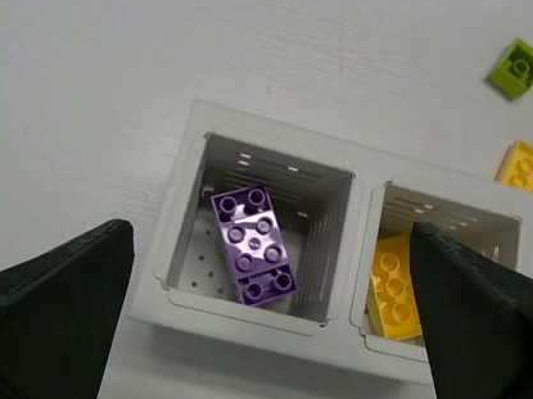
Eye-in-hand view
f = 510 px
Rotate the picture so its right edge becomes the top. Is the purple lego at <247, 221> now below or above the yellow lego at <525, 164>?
Below.
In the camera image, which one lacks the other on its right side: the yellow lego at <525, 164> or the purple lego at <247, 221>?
The yellow lego.
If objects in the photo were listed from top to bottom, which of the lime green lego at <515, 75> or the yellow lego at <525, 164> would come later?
The yellow lego.
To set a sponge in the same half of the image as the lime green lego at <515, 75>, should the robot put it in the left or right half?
Right.
